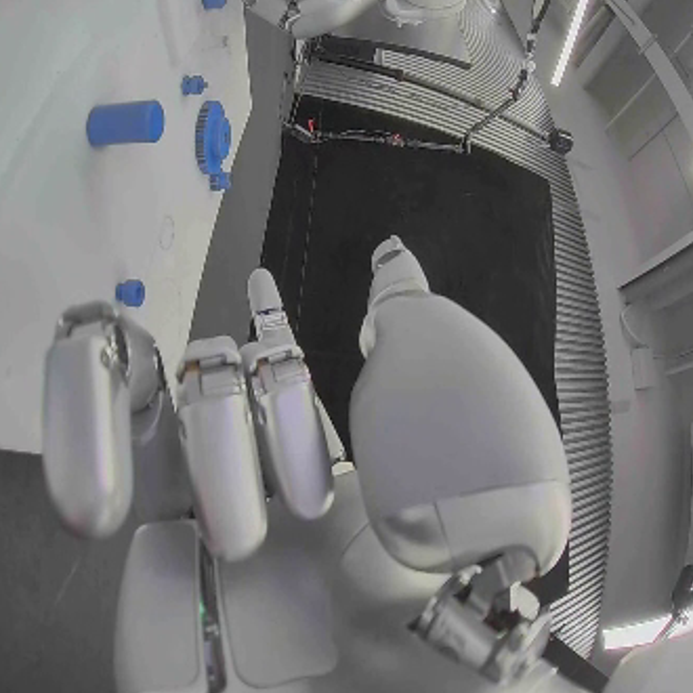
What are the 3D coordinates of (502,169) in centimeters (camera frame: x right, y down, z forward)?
(76.3, -67.8, 112.8)

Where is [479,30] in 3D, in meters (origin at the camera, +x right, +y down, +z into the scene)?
(1.228, -2.308, 1.745)

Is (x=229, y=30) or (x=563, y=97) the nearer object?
(x=229, y=30)

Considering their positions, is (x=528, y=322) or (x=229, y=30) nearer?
(x=229, y=30)

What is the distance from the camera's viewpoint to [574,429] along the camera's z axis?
113.9 centimetres

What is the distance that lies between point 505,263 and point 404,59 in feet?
3.39

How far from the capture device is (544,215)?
116.2 cm

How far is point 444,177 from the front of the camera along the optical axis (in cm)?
104.8

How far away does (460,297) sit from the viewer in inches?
39.21

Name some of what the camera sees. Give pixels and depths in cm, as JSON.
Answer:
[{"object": "gear", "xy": [215, 141], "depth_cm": 22.7}]

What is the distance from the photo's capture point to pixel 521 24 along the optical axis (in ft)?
6.29

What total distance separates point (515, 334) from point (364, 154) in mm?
852

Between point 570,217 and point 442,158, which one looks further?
point 570,217

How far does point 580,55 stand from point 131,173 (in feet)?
13.59

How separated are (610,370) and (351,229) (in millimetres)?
1650

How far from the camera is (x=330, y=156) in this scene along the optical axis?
960 mm

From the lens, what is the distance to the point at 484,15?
183.8 centimetres

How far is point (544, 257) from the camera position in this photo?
1.13 m
